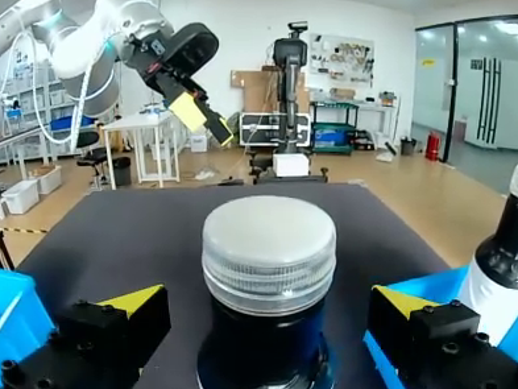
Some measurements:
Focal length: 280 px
> If someone looked at this image through the back of the sheet, on which side of the bottle at [502, 277] would they see the cap at [268, 247], left or right?
Right.
> If the picture were rotated 90 degrees clockwise, would the cap at [268, 247] appear below or above the bottle at [502, 277]?
Above.
